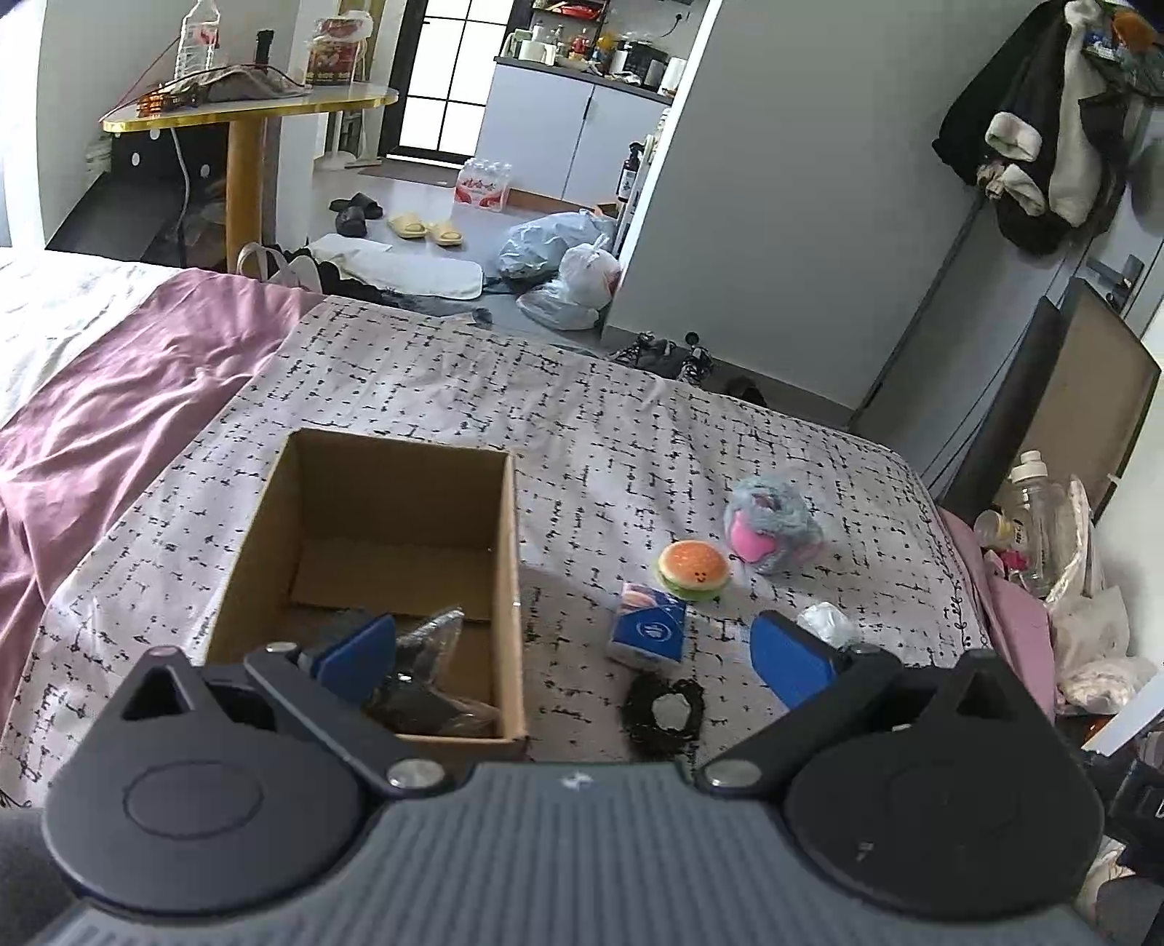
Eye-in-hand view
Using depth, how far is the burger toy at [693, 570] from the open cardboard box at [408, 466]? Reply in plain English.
9.0 inches or so.
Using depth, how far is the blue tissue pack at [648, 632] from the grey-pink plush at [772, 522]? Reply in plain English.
6.3 inches or so.
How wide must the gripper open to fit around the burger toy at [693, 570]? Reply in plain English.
Something like 2.2 inches.
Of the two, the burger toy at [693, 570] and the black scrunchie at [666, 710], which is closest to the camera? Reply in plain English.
I'd say the black scrunchie.
